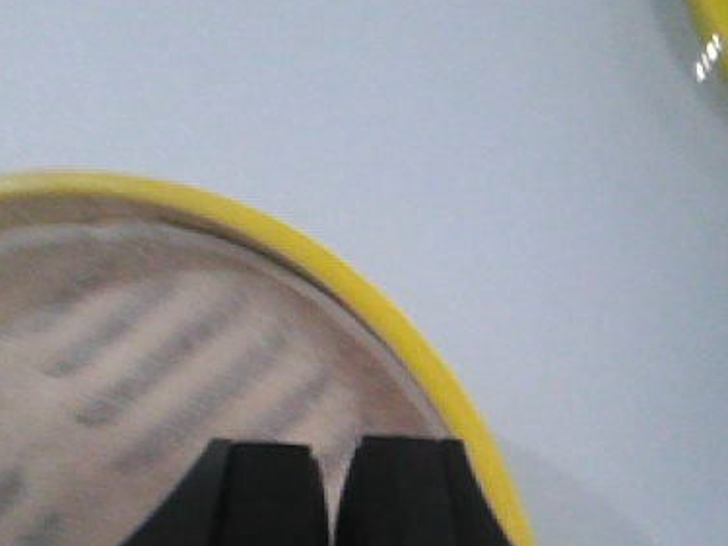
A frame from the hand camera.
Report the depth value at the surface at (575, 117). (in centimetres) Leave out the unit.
35.4
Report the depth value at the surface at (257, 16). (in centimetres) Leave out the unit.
38.1
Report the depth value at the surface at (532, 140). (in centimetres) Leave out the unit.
35.3
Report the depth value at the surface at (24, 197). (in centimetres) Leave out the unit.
23.8
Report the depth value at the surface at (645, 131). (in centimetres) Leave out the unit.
35.0
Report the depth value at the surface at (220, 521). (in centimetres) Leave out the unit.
9.6
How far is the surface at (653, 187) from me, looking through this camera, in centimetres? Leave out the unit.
34.3
